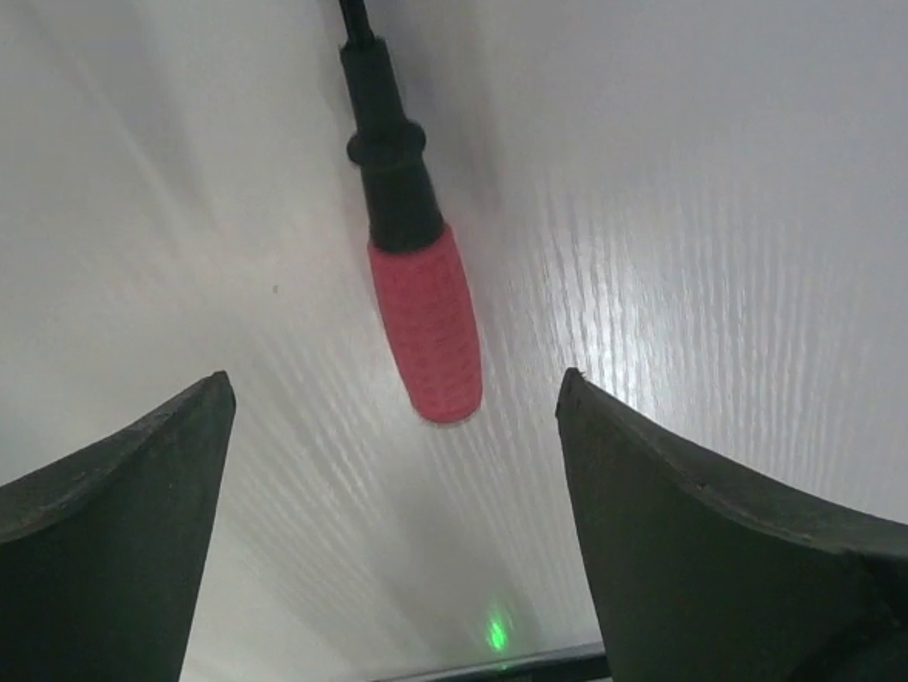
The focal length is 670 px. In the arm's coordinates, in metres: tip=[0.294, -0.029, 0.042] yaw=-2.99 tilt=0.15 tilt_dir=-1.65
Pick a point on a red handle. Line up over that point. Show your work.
Red handle: pixel (421, 284)
Spot straight below the gripper: (392, 337)
Error right in the picture ≈ 0.007 m
Error up in the picture ≈ 0.016 m
Picture right, in the arm's axes = (cos(yaw), sin(yaw)) = (cos(-2.99), sin(-2.99)) = (-0.989, -0.151)
Picture up, in the arm's axes = (-sin(yaw), cos(yaw)) = (0.151, -0.989)
Move = error right · picture right + error up · picture up = 0.007 · (-0.989, -0.151) + 0.016 · (0.151, -0.989) = (-0.005, -0.017) m
Goal = tip + move = (0.294, -0.029) + (-0.005, -0.017) = (0.289, -0.046) m
Distance to move = √((-0.005)² + (-0.017)²) = 0.018 m
Lined up before moving (within 0.02 m)? 0.018 < 0.02, so yes
